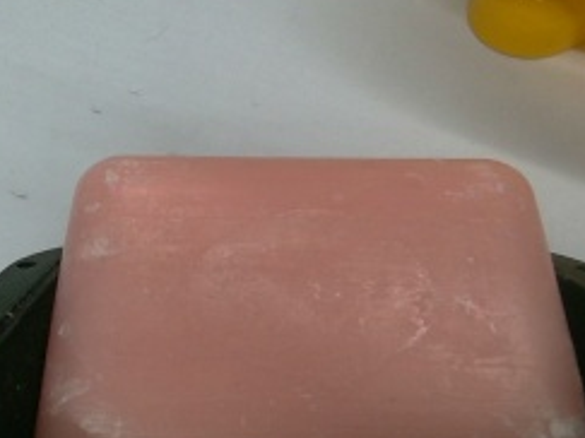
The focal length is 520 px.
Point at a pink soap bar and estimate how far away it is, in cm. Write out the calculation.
Position in the image: (311, 345)
Edge pixels: (55, 325), (567, 329)
Apparent size = sqrt((567 - 55)**2 + (329 - 325)**2) = 512 px
True size ~ 7.1 cm
Distance = focal length * true size / apparent size = 520 * 7.1 / 512 = 7.2 cm
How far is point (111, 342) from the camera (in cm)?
7.0
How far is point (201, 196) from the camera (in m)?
0.078
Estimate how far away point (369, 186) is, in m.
0.078
